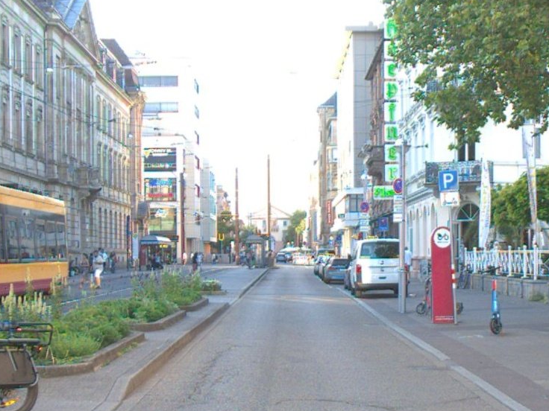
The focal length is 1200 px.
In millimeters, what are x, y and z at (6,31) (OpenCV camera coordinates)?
(-16344, -10095, 74497)

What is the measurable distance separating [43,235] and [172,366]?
76.5 feet

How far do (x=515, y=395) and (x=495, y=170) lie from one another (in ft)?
143

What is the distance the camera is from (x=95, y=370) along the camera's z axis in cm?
1404

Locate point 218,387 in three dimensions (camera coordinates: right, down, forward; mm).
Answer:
(-673, 2089, 14442)

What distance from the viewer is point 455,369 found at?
1678cm

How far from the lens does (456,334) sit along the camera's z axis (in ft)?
76.8

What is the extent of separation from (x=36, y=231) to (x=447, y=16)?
1766 cm

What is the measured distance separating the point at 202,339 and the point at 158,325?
4.10ft

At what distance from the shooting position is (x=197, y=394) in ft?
44.7

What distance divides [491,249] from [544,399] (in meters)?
32.3

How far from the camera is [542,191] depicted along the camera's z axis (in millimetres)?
37550

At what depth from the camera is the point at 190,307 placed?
3008 cm

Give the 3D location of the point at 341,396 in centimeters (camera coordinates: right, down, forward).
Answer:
(75, 203, 1332)

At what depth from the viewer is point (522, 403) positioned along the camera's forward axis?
12.9m

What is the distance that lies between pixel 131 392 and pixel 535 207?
2425 centimetres

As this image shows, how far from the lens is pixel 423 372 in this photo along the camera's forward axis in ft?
52.6

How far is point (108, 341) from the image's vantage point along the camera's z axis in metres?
17.0
